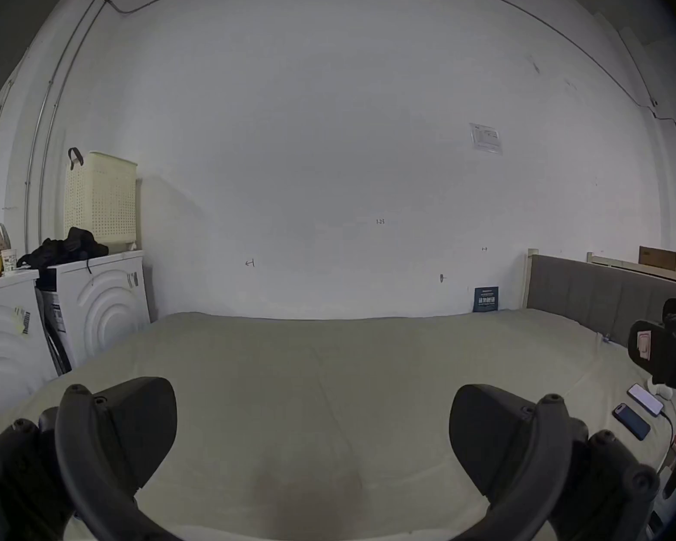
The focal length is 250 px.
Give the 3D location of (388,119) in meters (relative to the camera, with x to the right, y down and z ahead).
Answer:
(0.271, -0.766, 1.085)

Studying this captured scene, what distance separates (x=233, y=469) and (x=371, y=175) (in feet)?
3.935

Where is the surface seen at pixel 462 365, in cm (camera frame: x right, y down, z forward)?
(39.6, 29.5, 67.3)

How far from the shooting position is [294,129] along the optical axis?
1.077 metres

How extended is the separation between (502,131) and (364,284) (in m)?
1.244

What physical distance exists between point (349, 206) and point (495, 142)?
0.973m

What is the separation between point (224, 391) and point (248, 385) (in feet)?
0.226

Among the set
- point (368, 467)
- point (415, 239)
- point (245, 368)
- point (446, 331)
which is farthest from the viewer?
point (415, 239)

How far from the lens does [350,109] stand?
107.0 cm

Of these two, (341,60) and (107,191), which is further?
(341,60)

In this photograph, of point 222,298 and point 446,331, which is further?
point 222,298

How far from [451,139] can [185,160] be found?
144.1cm

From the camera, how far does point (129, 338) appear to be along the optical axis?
2.394 ft

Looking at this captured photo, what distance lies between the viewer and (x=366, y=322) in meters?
1.117

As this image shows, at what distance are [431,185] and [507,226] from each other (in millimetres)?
534

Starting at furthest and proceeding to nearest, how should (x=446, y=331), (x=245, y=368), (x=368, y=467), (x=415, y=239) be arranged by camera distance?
1. (x=415, y=239)
2. (x=446, y=331)
3. (x=245, y=368)
4. (x=368, y=467)

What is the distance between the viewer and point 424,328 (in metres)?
1.017

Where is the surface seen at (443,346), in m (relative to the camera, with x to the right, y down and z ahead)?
(0.392, 0.277, 0.831)

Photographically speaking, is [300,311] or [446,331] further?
[300,311]

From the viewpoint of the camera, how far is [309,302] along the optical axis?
120.0 centimetres

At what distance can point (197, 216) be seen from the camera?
111.9 cm

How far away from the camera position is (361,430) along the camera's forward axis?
17.22 inches

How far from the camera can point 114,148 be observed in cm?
101.7
